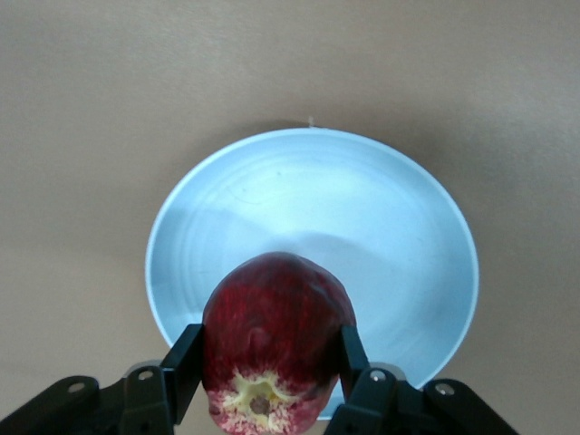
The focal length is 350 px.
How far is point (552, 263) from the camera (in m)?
0.225
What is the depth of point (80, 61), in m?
0.198
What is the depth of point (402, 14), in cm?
18.1
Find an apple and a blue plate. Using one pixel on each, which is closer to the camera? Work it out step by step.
Apple: at (275, 316), depth ≈ 13.9 cm
Blue plate: at (335, 198), depth ≈ 21.2 cm
Comparison: 13.9 < 21.2
Answer: apple
